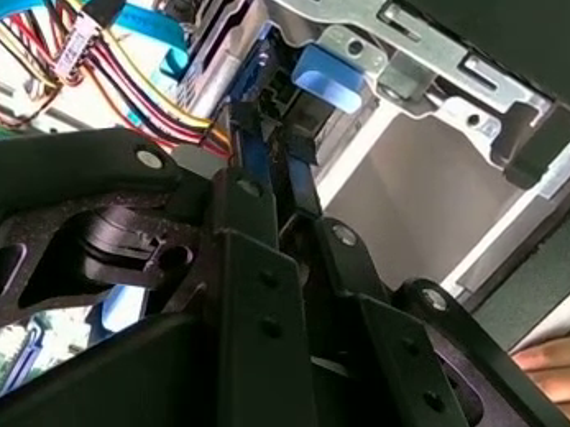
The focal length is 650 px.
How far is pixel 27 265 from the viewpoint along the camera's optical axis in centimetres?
9.2

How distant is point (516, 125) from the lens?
161mm

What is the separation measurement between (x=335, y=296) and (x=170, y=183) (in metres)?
0.033

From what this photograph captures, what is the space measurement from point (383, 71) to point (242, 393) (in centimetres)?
10.7

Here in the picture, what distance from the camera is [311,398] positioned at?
77 millimetres

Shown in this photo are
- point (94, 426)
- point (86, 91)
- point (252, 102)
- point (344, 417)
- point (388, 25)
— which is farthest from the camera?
point (86, 91)

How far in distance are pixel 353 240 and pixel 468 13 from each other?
5.3cm

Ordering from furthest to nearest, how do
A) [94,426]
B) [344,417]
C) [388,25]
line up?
[388,25], [344,417], [94,426]

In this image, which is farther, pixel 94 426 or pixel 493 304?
pixel 493 304

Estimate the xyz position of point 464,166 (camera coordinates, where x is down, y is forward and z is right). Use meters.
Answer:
(-0.016, 0.228, 0.060)

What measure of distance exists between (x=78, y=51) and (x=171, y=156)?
5.0cm

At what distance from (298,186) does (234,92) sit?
3.9 cm

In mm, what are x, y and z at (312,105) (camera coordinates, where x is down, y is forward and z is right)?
(-27, 164, 7)

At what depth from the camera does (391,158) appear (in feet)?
0.929

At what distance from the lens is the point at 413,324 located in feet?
0.339

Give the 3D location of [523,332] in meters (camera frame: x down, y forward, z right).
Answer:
(0.032, 0.183, 0.064)

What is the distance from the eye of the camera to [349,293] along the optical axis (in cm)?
11.0

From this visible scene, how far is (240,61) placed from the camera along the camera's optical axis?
0.536 ft

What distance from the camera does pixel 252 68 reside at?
163mm

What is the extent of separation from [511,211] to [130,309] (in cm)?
10.4

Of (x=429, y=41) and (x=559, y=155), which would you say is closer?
(x=429, y=41)

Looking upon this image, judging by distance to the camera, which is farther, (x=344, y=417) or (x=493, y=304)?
(x=493, y=304)

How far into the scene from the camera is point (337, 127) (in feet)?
0.558
